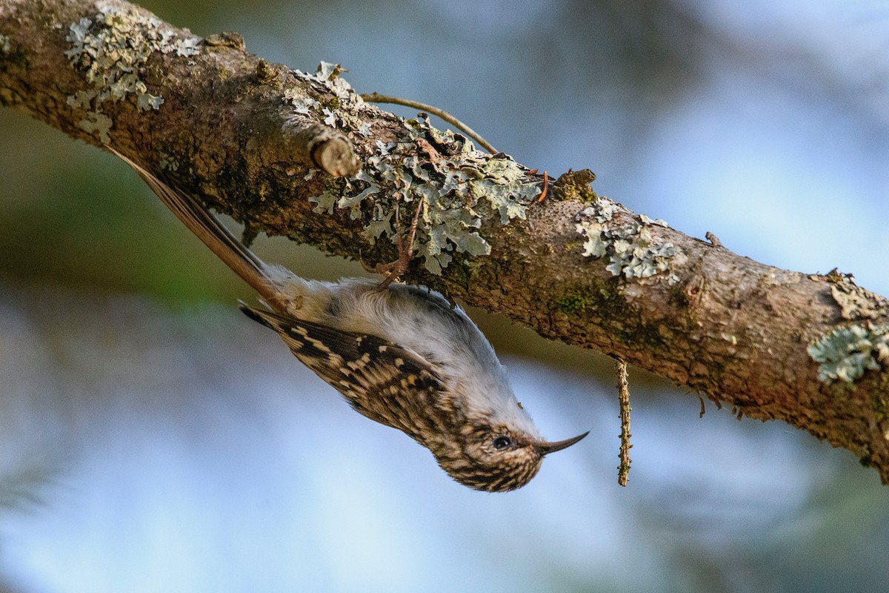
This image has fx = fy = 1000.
Q: Please determine how far apart the brown creeper seen at [388, 358] and the small twig seen at [434, 112] are. (Unit: mm)
A: 55 mm
Q: How far is the spot at pixel [72, 83] away from the spot at pixel [609, 310] (mm)?
A: 117 mm
Q: Is distance camera to the small twig seen at [434, 112] smaller than 100 mm? (yes/no)
A: no
Q: what depth is the brown creeper at
(Unit: mm)
A: 222 mm
Q: What distance is the spot at pixel [87, 267] from the camera at (mm)?
A: 266 mm
Q: Depth of the spot at pixel [609, 310] from the viewer (mm)?
A: 178 mm
Q: How far apart are the spot at pixel [87, 267] and the spot at pixel [385, 364] in real space, point to point (mm)?
A: 95 mm
